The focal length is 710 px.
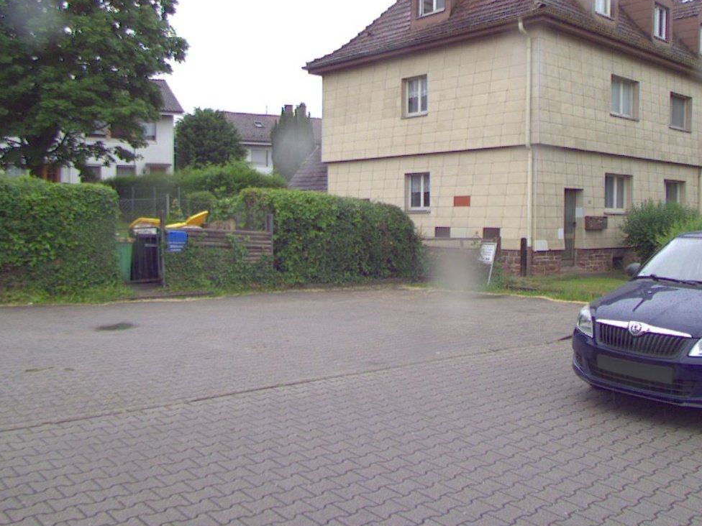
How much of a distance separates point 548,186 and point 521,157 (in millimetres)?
962

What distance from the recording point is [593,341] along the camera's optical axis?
576 cm

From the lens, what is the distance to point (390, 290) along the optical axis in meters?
15.9

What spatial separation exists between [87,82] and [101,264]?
15083 millimetres

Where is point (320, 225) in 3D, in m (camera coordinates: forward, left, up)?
(16.68, 0.72, 0.84)

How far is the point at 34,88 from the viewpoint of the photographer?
25994 mm

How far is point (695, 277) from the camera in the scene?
6.28 metres

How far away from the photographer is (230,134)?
53294 millimetres

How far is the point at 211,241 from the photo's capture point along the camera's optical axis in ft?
47.1

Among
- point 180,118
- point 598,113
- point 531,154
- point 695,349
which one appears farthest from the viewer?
point 180,118

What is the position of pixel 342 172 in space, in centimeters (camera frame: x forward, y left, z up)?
(2272, 28, 281)

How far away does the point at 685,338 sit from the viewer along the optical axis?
5.23 meters

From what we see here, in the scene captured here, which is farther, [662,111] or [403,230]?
[662,111]

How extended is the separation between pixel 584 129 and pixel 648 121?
361 centimetres

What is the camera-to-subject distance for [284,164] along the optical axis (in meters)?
37.0

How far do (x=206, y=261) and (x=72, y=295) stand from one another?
2778mm

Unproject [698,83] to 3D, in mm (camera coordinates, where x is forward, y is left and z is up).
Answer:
(22888, -11261, 5607)

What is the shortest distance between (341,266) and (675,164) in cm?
1237

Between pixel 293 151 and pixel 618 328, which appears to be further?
pixel 293 151

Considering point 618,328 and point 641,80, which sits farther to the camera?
point 641,80

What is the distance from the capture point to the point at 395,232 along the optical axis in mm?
17920

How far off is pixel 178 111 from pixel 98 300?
3295 cm

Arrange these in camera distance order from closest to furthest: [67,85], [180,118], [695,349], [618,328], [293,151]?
[695,349]
[618,328]
[67,85]
[293,151]
[180,118]
